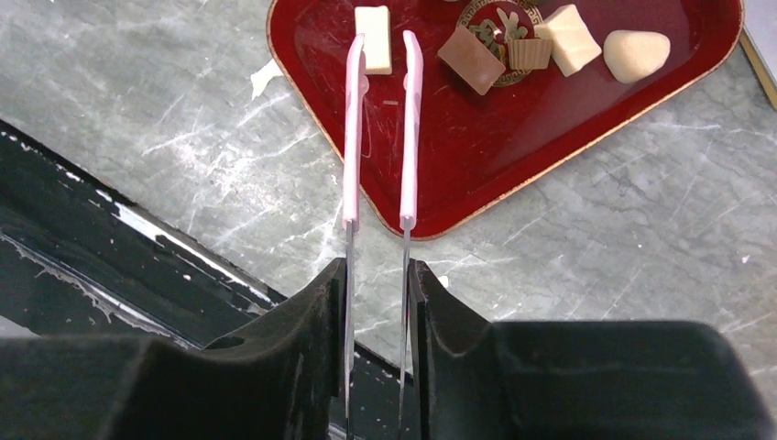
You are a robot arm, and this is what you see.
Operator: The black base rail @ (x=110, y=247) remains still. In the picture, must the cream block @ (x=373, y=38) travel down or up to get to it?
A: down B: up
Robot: A
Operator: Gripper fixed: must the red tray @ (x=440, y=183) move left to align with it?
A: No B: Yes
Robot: B
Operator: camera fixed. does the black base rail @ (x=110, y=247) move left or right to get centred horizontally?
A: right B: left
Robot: A
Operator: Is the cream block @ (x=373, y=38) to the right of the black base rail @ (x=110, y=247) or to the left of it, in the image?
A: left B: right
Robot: B
